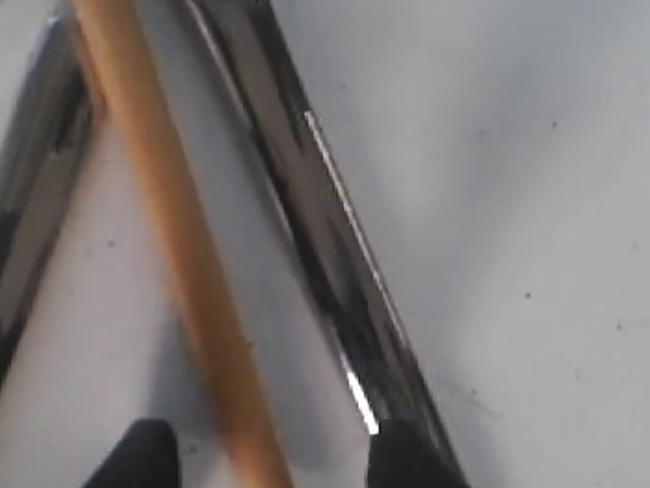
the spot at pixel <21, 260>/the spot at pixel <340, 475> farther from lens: the spot at pixel <340, 475>
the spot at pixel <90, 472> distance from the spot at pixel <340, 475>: 3.6 cm
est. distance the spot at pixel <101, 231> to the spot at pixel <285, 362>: 3.2 cm
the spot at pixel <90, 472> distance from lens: 11.8 cm
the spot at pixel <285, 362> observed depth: 12.8 cm
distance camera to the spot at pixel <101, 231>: 11.6 cm
